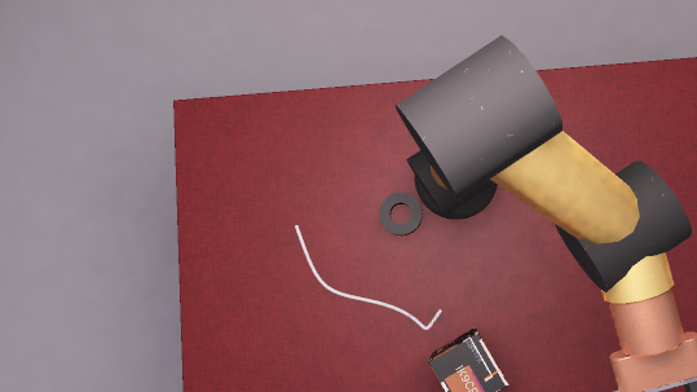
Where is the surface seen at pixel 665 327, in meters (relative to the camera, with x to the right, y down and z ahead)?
(0.318, 0.132, 0.820)

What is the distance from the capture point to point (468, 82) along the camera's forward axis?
0.65 meters

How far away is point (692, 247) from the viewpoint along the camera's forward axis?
1.20 meters

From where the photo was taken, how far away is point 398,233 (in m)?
1.24

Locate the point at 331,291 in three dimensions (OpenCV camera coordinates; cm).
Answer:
(-2.4, 14.3, 125.6)

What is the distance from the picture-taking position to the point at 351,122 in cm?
128.7

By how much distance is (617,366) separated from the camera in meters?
0.85

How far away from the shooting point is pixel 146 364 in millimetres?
2123

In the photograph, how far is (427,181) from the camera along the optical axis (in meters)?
1.10

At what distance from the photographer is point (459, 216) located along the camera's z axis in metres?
1.22

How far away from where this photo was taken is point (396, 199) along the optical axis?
4.082 feet
